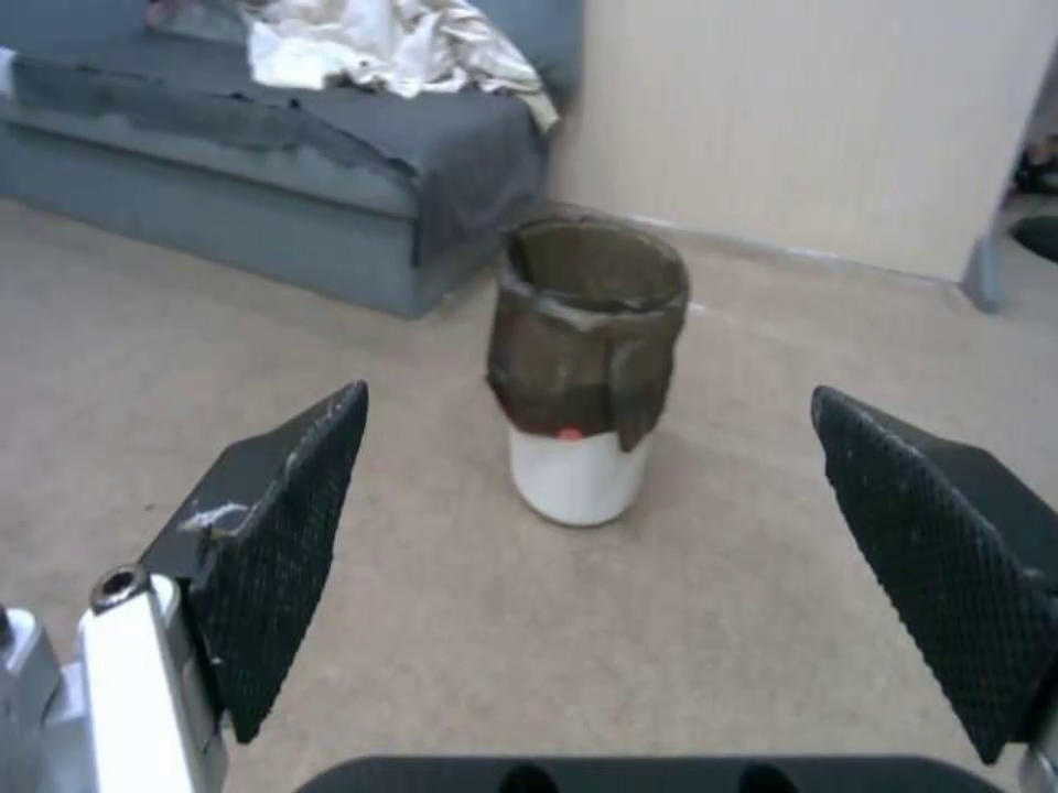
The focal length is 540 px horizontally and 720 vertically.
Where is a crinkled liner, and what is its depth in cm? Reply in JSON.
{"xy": [560, 370], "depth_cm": 61.4}
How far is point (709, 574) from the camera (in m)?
0.672
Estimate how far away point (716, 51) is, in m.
1.394
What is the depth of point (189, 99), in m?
1.069
